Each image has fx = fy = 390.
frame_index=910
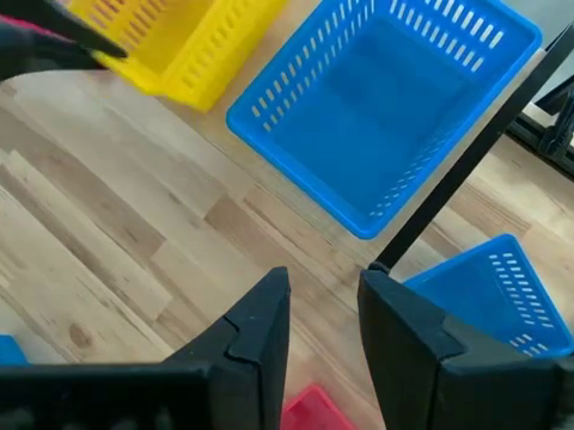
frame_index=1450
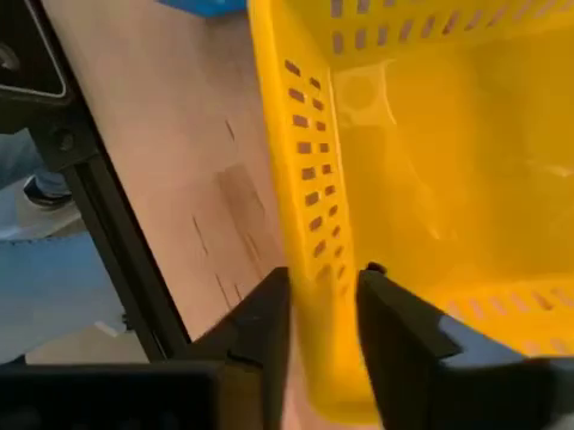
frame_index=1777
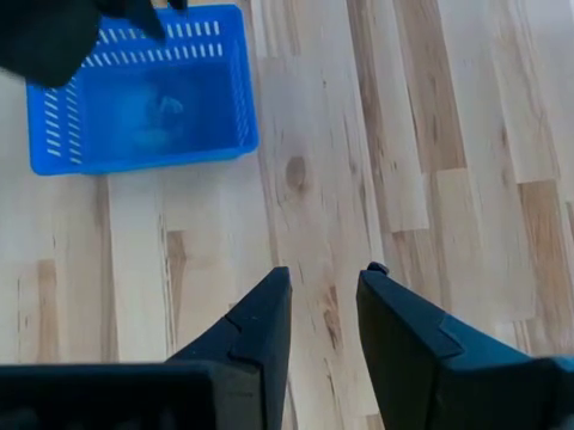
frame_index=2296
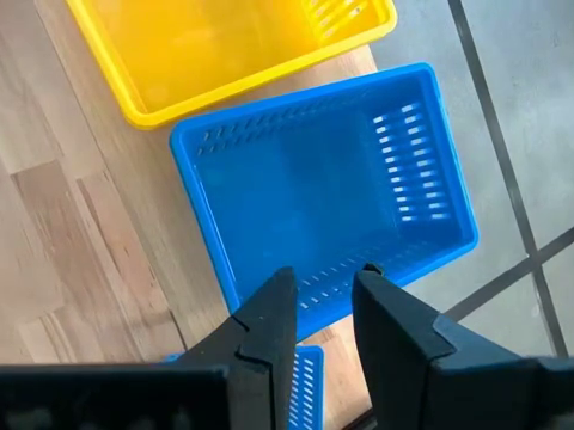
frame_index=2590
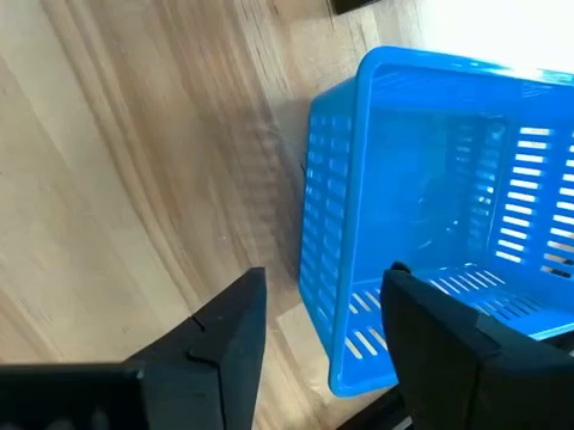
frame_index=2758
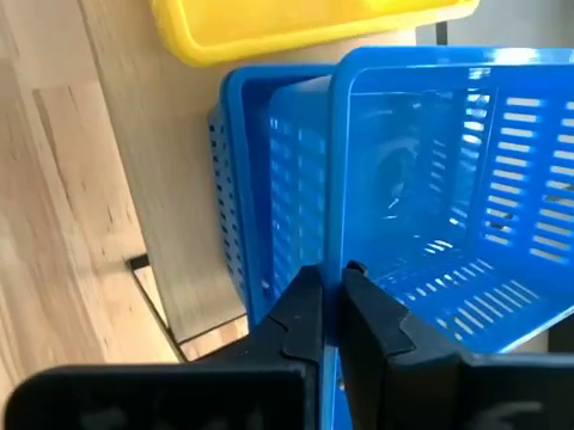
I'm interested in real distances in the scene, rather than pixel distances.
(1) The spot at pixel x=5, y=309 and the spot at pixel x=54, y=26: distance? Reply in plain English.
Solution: It comes to 21.0 cm.
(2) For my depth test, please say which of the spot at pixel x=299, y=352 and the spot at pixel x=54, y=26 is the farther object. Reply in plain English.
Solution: That would be the spot at pixel x=54, y=26.
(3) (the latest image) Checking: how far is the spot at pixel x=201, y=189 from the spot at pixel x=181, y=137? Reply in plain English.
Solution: ~2.7 cm
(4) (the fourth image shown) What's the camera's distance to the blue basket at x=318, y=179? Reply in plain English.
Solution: Roughly 25.8 cm.
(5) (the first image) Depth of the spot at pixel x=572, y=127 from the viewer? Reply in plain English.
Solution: Close to 36.4 cm.
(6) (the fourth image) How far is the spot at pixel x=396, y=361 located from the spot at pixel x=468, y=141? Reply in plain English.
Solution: My estimate is 166.5 cm.
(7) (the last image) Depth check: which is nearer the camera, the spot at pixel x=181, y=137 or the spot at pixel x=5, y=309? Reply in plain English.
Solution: The spot at pixel x=181, y=137 is closer.
